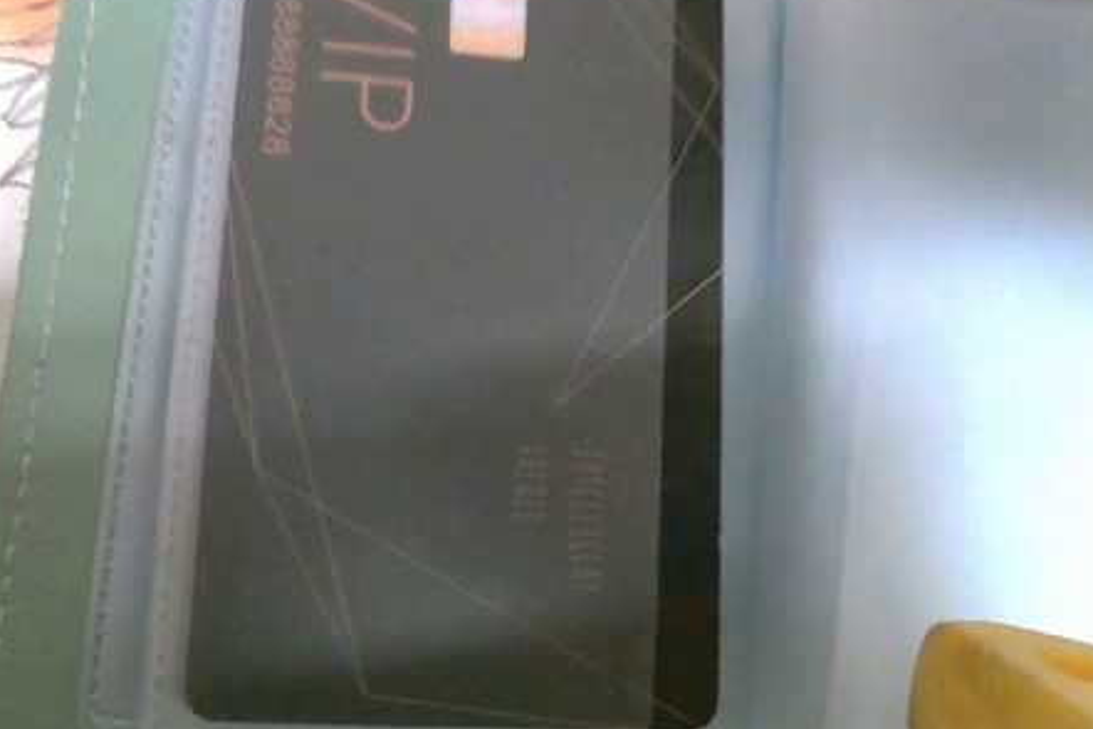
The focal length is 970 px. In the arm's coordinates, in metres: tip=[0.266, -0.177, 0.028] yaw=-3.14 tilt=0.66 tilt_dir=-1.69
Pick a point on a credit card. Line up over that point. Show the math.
Credit card: pixel (456, 522)
Going straight down, the gripper lands at: (435, 669)
Error right in the image: about 0.003 m
Error up in the image: about 0.014 m
Image right, in the arm's axes = (cos(yaw), sin(yaw)) = (cos(-3.14), sin(-3.14)) = (-1.000, -0.002)
Image up, in the arm's axes = (-sin(yaw), cos(yaw)) = (0.002, -1.000)
Move = error right * image right + error up * image up = 0.003 * (-1.000, -0.002) + 0.014 * (0.002, -1.000) = (-0.003, -0.014) m
New position = tip + move = (0.266, -0.177) + (-0.003, -0.014) = (0.263, -0.191) m
Length of the move = sqrt((-0.003)^2 + (-0.014)^2) = 0.014 m
Already lined up (within 0.02 m)? 0.014 < 0.02, so yes
